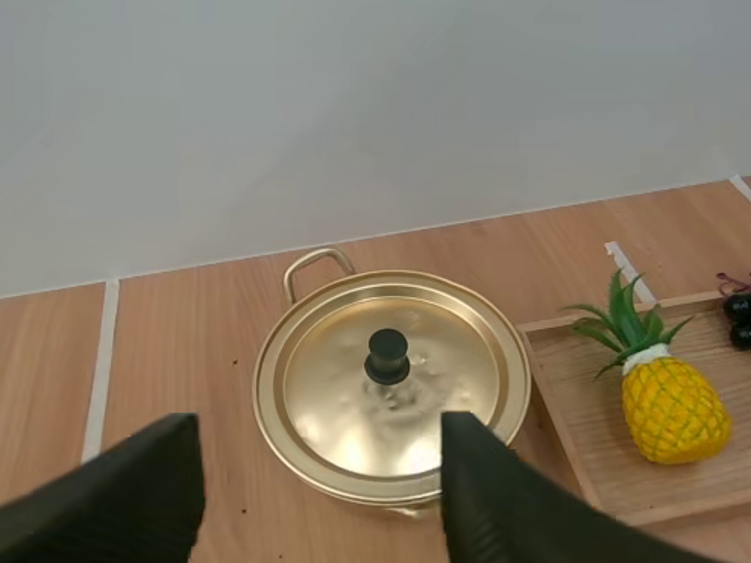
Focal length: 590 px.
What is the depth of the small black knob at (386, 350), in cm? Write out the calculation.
Actual size: about 3.4 cm
Endpoints: (386, 328), (386, 384)
Size in pixels = 384 - 328 = 56 px
Depth = focal length * actual size / size in pixels = 590 * 3.4 / 56 = 35.8 cm
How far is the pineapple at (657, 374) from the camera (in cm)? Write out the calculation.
Actual size: about 12.0 cm
Endpoints: (610, 286), (703, 458)
Size in pixels = sqrt((703 - 610)^2 + (458 - 286)^2) = 196 px
Depth = focal length * actual size / size in pixels = 590 * 12.0 / 196 = 36.1 cm
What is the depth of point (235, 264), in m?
0.54
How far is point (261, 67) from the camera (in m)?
0.41
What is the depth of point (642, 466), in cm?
38.4
